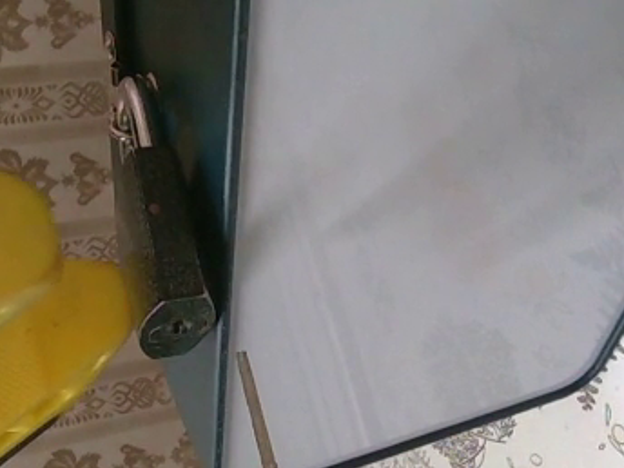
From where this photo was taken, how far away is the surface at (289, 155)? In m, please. 0.117
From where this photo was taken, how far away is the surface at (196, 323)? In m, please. 0.129
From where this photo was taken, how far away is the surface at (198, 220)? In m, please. 0.131
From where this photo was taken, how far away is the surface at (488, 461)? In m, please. 0.278
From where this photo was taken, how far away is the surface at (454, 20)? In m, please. 0.114
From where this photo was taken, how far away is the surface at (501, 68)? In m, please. 0.124
